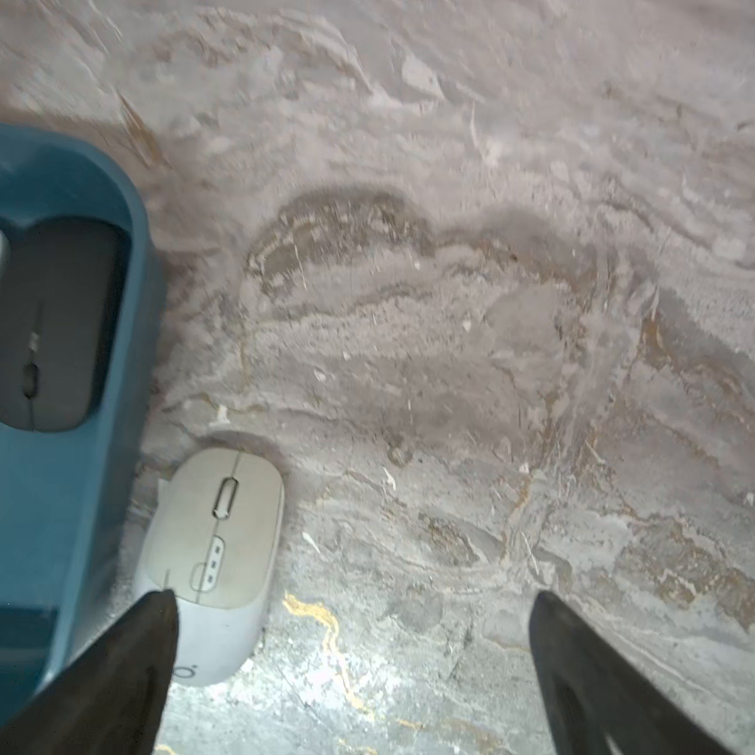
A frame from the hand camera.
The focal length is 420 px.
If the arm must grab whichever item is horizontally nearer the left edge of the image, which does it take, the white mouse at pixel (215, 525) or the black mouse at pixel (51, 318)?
The black mouse.
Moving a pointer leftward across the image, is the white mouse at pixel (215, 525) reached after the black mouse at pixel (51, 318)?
No.
